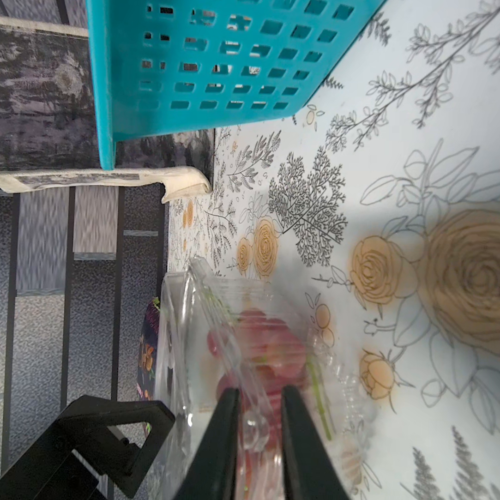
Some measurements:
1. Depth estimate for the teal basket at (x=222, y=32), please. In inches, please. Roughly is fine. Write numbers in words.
four inches
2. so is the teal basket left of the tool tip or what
yes
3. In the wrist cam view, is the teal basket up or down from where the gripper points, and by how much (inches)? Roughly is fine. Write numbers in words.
four inches up
